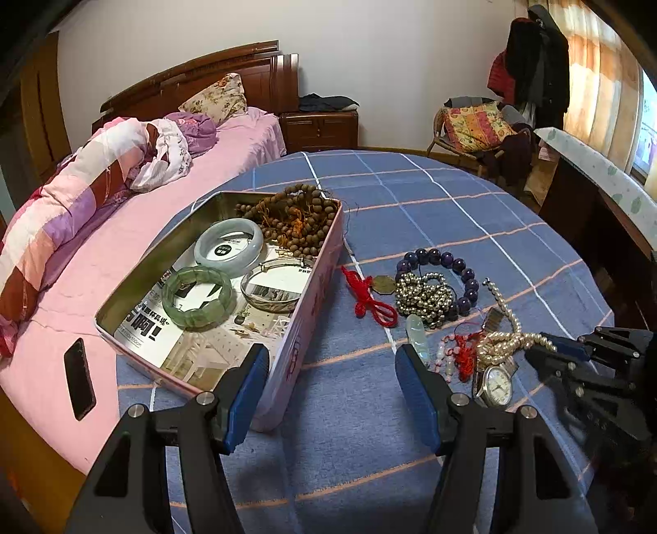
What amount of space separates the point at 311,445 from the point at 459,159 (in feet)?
6.243

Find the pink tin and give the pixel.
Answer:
(325, 263)

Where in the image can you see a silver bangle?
(267, 302)

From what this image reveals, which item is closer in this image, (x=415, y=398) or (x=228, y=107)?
(x=415, y=398)

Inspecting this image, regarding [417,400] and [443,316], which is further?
[443,316]

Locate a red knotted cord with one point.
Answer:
(366, 296)

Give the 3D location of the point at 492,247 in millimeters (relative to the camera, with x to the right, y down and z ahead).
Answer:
(191, -44, 255)

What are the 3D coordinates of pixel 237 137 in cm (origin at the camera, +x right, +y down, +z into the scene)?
(-48.9, -76.1, 109.3)

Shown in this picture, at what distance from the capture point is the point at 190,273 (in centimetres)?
20.6

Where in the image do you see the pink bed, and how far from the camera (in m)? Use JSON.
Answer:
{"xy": [123, 247], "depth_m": 0.496}

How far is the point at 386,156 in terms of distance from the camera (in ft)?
1.355

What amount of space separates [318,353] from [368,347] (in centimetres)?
3.6

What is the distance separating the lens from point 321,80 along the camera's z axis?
1.488 meters

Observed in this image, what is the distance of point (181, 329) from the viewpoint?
17.5cm

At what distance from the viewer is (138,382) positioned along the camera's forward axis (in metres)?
0.140

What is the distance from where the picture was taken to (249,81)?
1273 millimetres

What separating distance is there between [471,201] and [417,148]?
2034mm

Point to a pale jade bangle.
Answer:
(228, 225)

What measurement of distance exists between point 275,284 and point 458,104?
5.644 ft

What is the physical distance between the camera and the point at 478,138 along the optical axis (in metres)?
1.072

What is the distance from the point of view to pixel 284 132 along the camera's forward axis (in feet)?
4.813

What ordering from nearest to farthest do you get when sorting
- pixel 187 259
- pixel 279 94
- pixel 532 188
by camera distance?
pixel 187 259
pixel 279 94
pixel 532 188

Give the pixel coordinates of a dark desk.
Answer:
(596, 214)
